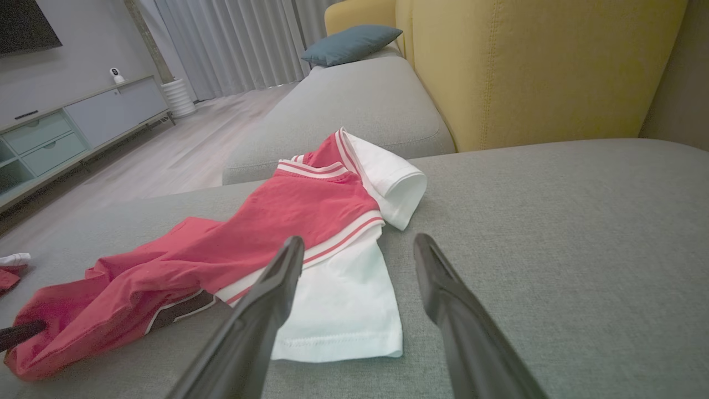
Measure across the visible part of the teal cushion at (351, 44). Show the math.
Real size ≈ 53.0 cm
Edge pixels: (308, 62), (395, 28)
Size in the image = √((395 - 308)² + (62 - 28)²) = 93 px
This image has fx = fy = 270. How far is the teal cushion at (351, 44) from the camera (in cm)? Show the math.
Distance from the camera = focal length × real size / size in the image = 270 × 53.0 / 93 = 153.9 cm
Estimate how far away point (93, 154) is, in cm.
210.5
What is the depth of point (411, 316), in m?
0.20
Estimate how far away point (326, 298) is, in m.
0.21
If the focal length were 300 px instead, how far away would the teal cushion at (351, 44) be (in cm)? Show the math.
Distance from the camera = focal length × real size / size in the image = 300 × 53.0 / 93 = 171.0 cm
